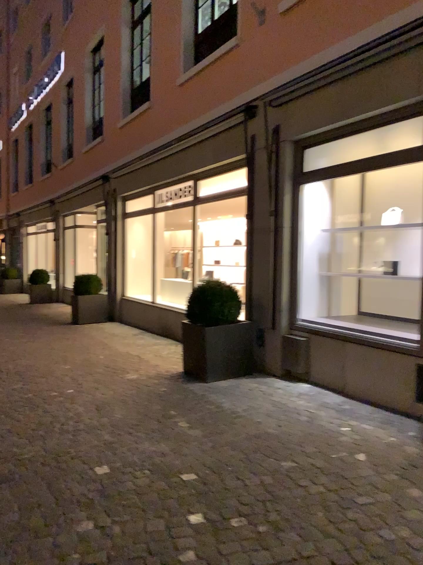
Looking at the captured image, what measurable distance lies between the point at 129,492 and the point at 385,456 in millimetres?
1620

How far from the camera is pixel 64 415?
13.2ft

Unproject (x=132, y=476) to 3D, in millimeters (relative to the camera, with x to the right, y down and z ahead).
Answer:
(-474, 1210, 2824)

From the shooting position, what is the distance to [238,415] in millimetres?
3920

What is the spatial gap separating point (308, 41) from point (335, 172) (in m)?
1.29

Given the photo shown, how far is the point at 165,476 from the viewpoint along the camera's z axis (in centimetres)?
282

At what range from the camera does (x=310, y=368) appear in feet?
15.6

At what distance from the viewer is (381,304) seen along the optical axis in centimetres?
457

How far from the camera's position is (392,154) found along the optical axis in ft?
12.9

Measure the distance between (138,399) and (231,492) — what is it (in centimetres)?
196

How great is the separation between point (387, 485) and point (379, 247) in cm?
260

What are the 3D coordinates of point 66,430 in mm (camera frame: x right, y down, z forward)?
(-1128, 1200, 3645)

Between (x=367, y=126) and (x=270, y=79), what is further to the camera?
(x=270, y=79)

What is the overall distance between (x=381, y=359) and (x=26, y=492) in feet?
9.64

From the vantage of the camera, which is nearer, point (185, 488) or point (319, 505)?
point (319, 505)

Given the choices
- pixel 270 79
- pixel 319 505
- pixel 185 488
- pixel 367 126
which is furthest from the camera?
pixel 270 79

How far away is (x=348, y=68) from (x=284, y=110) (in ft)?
3.11

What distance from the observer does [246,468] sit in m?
2.91

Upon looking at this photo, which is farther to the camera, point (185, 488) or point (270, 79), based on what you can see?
point (270, 79)

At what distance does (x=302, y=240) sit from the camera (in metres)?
4.91

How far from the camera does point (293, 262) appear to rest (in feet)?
16.3

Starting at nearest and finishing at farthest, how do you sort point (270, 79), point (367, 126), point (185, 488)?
point (185, 488), point (367, 126), point (270, 79)

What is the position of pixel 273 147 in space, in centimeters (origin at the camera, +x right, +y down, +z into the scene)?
(66, -136, 495)
